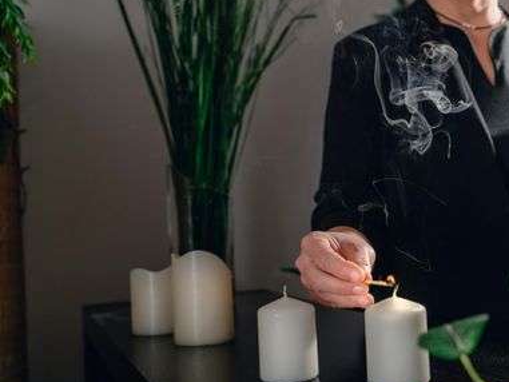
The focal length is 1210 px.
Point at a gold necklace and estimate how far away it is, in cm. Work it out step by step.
Position in the image: (473, 26)
Endpoints: (434, 11), (504, 23)
Size in pixels = sqrt((504 - 434)^2 + (23 - 11)^2) = 71 px
Actual size ≈ 11.4 cm
Depth = focal length * actual size / size in pixels = 1210 * 11.4 / 71 = 194.3 cm
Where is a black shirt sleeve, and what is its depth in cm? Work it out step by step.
Position in the image: (352, 144)
Endpoints: (349, 225), (354, 40)
Size in pixels = sqrt((354 - 349)^2 + (225 - 40)^2) = 185 px
Actual size ≈ 31.1 cm
Depth = focal length * actual size / size in pixels = 1210 * 31.1 / 185 = 203.4 cm
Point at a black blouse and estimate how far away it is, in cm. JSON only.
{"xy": [458, 158], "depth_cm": 193.1}
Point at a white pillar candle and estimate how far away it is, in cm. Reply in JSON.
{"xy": [396, 343], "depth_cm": 151.3}
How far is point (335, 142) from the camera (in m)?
2.069
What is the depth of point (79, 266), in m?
2.411
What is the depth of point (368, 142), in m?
2.033
